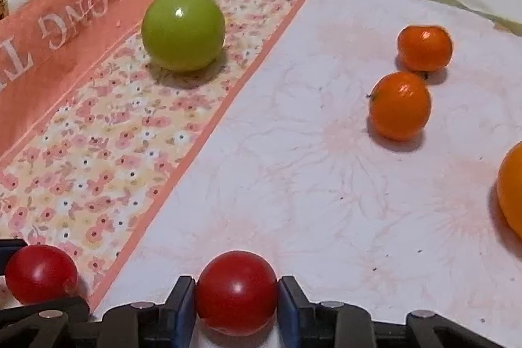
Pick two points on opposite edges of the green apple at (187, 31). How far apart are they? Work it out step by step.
Actual span ≈ 5.2 cm
Edges: (141, 31), (225, 31)
Span in pixels = 225 − 141 = 84 px
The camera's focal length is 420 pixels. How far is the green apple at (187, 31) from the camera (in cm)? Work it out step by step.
Depth = focal length × actual span / span in pixels = 420 × 5.2 / 84 = 26.0 cm
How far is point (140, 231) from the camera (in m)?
0.201
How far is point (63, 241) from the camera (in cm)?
19.9
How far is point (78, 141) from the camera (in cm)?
23.9
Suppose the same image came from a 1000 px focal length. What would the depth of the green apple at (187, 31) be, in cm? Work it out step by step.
Depth = focal length × actual span / span in pixels = 1000 × 5.2 / 84 = 61.9 cm
